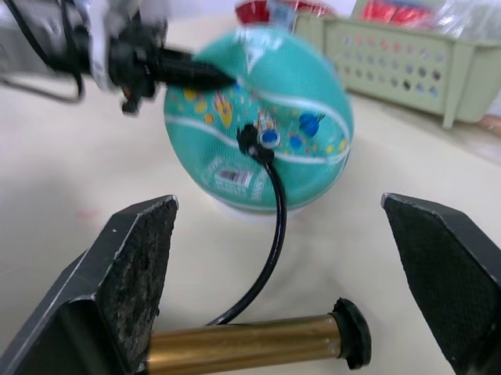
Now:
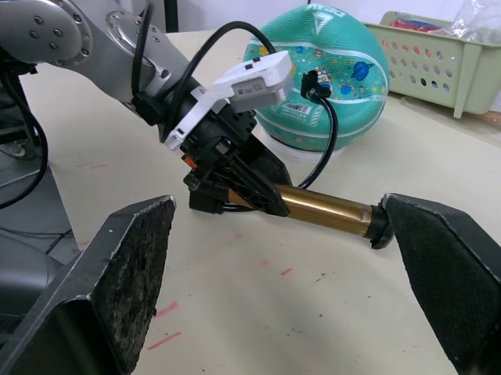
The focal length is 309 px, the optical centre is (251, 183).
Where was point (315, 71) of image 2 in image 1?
[253, 124]
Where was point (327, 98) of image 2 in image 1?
[271, 160]
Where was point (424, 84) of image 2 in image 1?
[407, 88]
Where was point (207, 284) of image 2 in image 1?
out of view
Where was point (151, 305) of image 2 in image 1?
on the gripper
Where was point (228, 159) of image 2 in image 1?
hidden
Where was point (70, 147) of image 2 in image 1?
out of view
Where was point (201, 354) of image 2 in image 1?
out of view
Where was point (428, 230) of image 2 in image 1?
on the gripper
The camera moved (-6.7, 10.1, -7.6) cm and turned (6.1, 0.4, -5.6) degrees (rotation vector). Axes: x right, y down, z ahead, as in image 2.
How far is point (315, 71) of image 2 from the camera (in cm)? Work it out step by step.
In image 1: (253, 124)
Lens distortion: small
Without the rotation = (253, 124) rotated by (-6.1, -0.4, 5.6) degrees = (255, 158)
Disparity in y = 158 − 71 = 87 px
Pixels from centre = 158 − 183 = -25 px
Depth = (focal length × move down − pixels from centre × move ahead) / disparity = (309 × 10.1 − (-25) × (-7.6)) / 87 = (3120.9 − 190) / 87 = 2930.9 / 87 = 33.7 cm
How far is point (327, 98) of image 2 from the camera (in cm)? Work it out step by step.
In image 1: (271, 160)
Lens distortion: small
Without the rotation = (271, 160) rotated by (-6.1, -0.4, 5.6) degrees = (269, 195)
Disparity in y = 195 − 98 = 97 px
Pixels from centre = 195 − 183 = 12 px
Depth = (focal length × move down − pixels from centre × move ahead) / disparity = (309 × 10.1 − 12 × (-7.6)) / 97 = (3120.9 − (-91.2)) / 97 = 3212.1 / 97 = 33.1 cm
